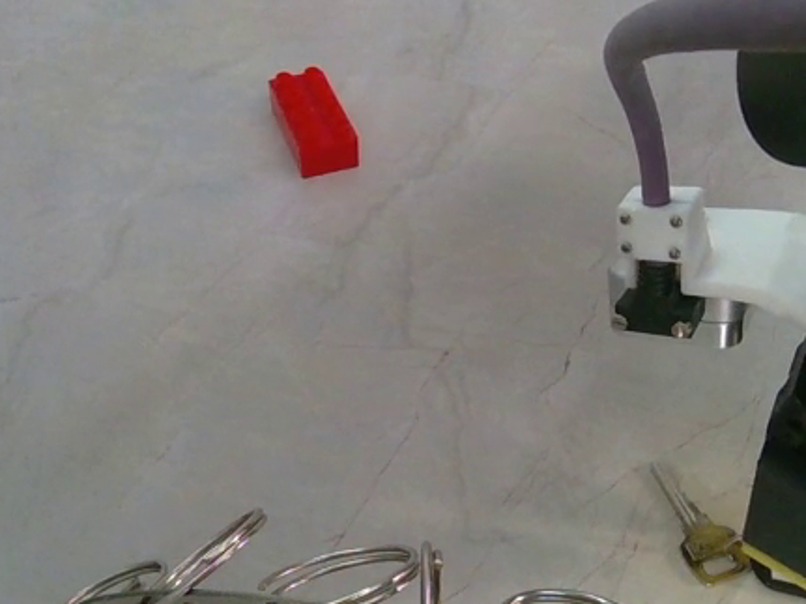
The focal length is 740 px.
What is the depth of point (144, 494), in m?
0.283
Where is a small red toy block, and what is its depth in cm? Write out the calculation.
Location: (316, 128)
Opposite edges: (285, 134), (343, 108)
Span in pixels = sqrt((343 - 285)^2 + (134 - 108)^2) = 64 px
True span ≈ 3.4 cm
Depth = focal length * true span / span in pixels = 740 * 3.4 / 64 = 39.3 cm
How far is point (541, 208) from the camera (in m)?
0.384
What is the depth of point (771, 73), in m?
0.138
